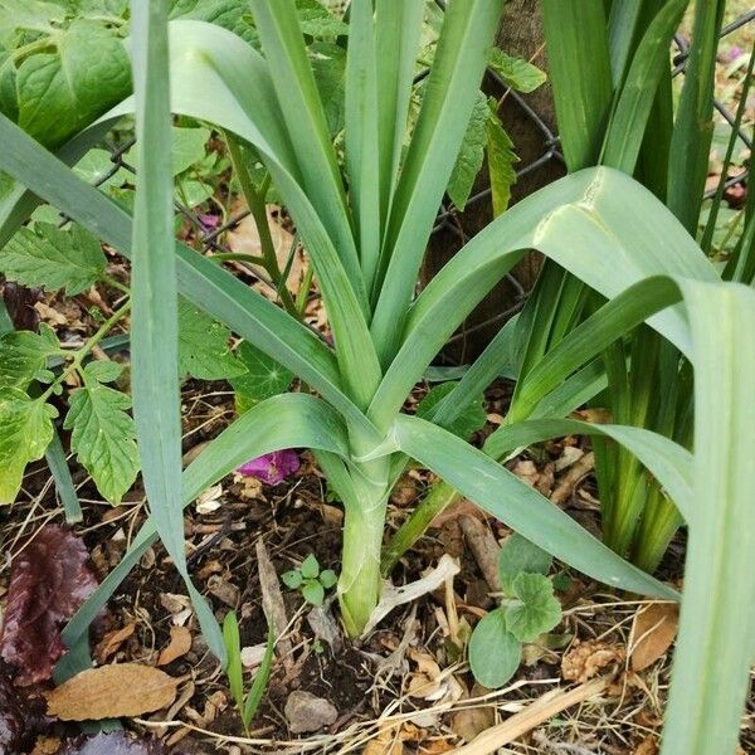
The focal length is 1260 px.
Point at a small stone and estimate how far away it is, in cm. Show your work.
Position in the image: (308, 712)
Opposite edges: (285, 709), (337, 716)
Size in the image = sqrt((337 - 285)^2 + (716 - 709)^2) = 52 px
True size ≈ 3.4 cm
Distance from the camera = focal length * true size / size in the image = 1260 * 3.4 / 52 = 82.4 cm
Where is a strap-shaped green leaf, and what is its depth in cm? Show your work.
Position in the image: (222, 462)
Opposite edges: (63, 631), (320, 399)
Size in the image = sqrt((320 - 63)^2 + (631 - 399)^2) = 346 px
True size ≈ 18.4 cm
Distance from the camera = focal length * true size / size in the image = 1260 * 18.4 / 346 = 67.0 cm
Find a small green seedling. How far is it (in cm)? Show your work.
Position in the image: (515, 613)
Opposite edges: (488, 687), (537, 548)
Size in the image = sqrt((537 - 488)^2 + (687 - 548)^2) = 147 px
True size ≈ 9.2 cm
Distance from the camera = focal length * true size / size in the image = 1260 * 9.2 / 147 = 78.9 cm
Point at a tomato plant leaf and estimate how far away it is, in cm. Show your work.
Position in the image: (103, 433)
Opposite edges: (89, 364), (117, 502)
Size in the image = sqrt((117 - 89)^2 + (502 - 364)^2) = 141 px
True size ≈ 8.2 cm
Distance from the camera = focal length * true size / size in the image = 1260 * 8.2 / 141 = 73.3 cm
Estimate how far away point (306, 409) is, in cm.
68.7
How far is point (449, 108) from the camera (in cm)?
63.6
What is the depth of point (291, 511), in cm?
91.3
